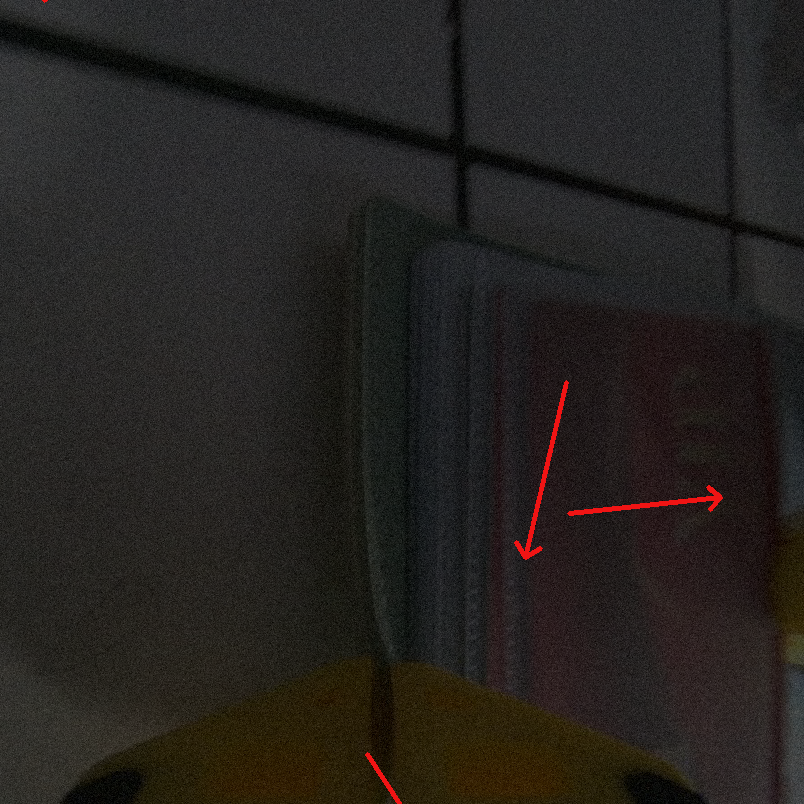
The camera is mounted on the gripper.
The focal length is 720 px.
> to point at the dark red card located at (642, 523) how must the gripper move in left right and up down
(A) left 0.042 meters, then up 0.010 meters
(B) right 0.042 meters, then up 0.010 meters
(B) right 0.042 meters, then up 0.010 meters
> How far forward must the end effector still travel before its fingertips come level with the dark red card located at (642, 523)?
0.027 meters
